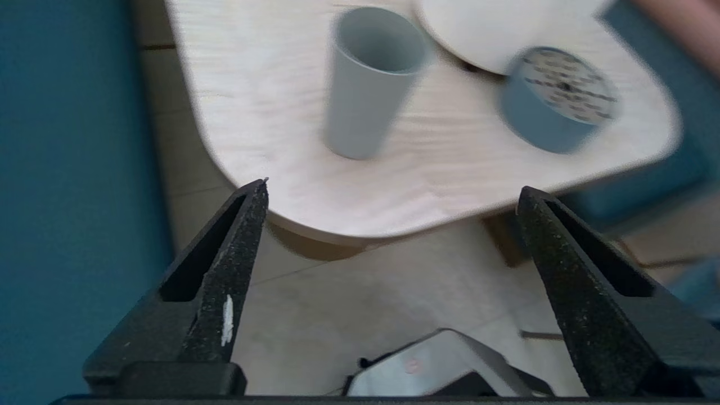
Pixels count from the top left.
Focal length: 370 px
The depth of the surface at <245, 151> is 0.328 m.
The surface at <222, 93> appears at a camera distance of 0.356 m.
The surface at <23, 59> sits 0.645 m from the camera.
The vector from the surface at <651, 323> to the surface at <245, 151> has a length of 0.311 m.
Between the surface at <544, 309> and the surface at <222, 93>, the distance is 1.175 m.
